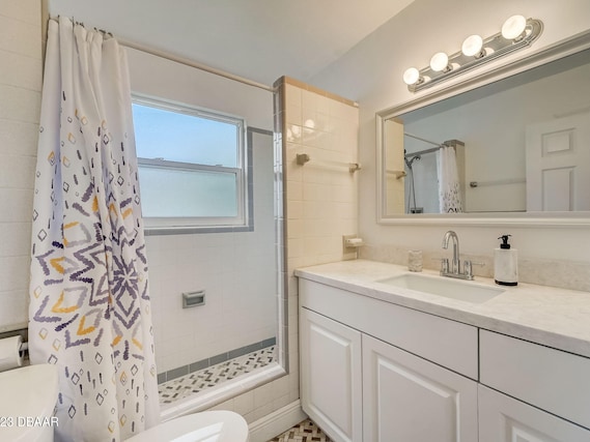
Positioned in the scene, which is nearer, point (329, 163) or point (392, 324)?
point (392, 324)

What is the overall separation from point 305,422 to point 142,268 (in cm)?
127

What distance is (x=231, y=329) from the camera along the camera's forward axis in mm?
2204

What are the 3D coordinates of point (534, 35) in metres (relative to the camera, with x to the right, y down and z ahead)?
(0.99, -0.76, 1.03)

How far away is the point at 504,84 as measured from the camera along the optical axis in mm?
1125

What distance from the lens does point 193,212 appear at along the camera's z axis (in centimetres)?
209

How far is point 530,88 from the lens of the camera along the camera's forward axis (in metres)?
1.05

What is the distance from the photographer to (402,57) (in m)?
1.53

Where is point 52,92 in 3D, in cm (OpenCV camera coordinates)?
(-85, -45, 96)

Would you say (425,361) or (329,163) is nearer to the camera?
(425,361)

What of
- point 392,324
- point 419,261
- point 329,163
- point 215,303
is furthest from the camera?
point 215,303

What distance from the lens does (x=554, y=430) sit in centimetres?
61

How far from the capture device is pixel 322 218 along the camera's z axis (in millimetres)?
1657

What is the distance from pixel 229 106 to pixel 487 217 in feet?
6.50

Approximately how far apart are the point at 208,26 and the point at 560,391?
2.22 meters

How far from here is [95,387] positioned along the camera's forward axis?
0.95 meters

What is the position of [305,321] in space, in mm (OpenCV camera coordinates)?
(64, 568, 1468)

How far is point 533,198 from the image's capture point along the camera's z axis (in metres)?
1.04

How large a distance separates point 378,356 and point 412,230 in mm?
762

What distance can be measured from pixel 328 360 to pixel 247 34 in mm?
1982

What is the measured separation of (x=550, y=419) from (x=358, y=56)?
6.64 ft

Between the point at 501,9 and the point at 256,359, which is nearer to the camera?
the point at 501,9

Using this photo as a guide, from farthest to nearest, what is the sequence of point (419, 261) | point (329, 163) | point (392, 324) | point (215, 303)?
point (215, 303)
point (329, 163)
point (419, 261)
point (392, 324)
